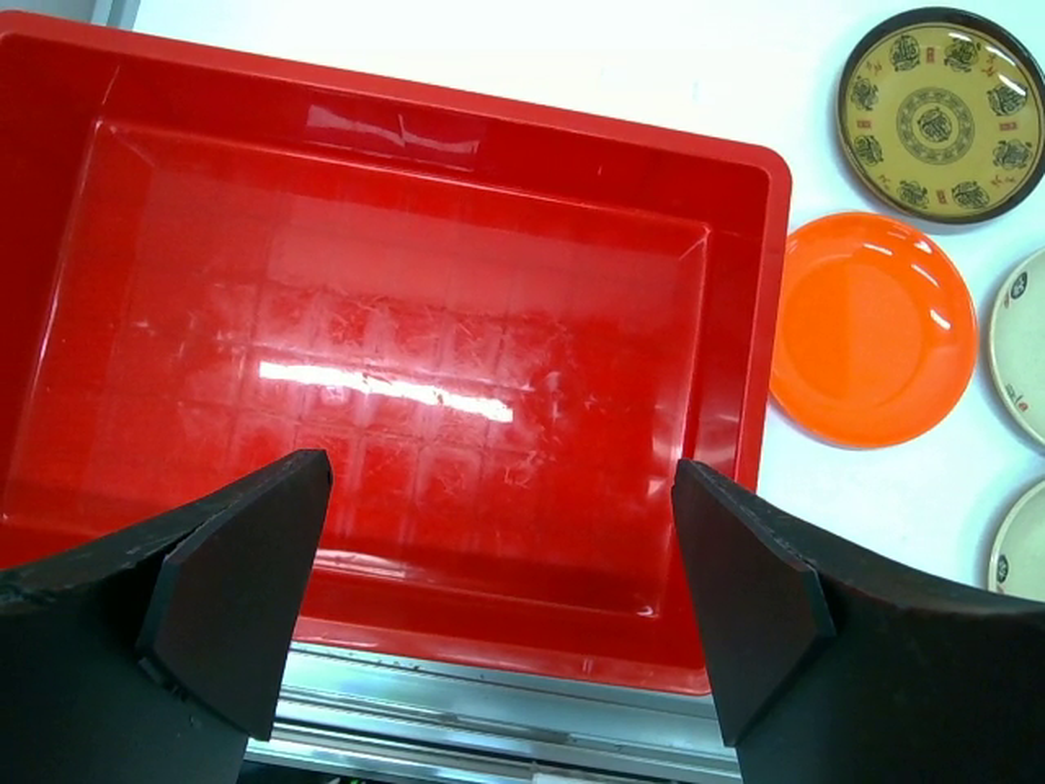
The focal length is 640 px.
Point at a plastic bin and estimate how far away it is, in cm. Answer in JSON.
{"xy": [506, 302], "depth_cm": 39.7}
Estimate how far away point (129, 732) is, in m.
0.077
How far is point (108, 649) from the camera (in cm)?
7.2
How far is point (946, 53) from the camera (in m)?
0.431
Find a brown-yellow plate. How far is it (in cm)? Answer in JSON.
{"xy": [941, 115], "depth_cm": 42.9}
